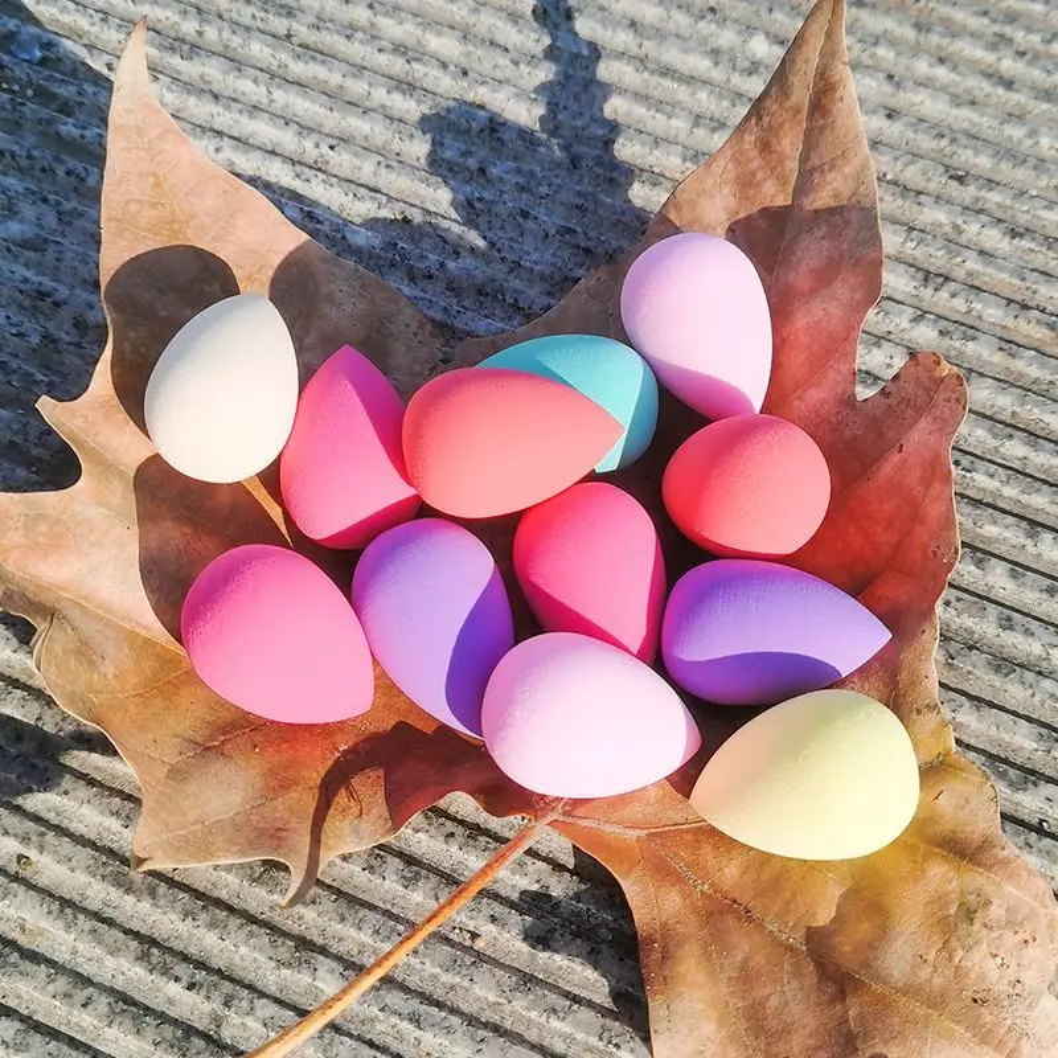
spatial distance the magenta teardrop sponge at (345, 456) to the beauty blender sponge at (812, 778): 0.091 meters
the surface at (619, 807) to the salmon colored sponge at (501, 439) straight line: 0.064 meters
Euclidean distance the surface at (598, 452) to the surface at (123, 898): 0.115 meters
the surface at (533, 355) distance from lens: 0.280 meters
camera range to the magenta teardrop sponge at (345, 456): 0.274 meters
lens-to-beauty blender sponge at (812, 778) distance: 0.259 meters
lens-to-salmon colored sponge at (501, 439) distance: 0.270 meters
the surface at (619, 807) camera distance: 0.276 meters
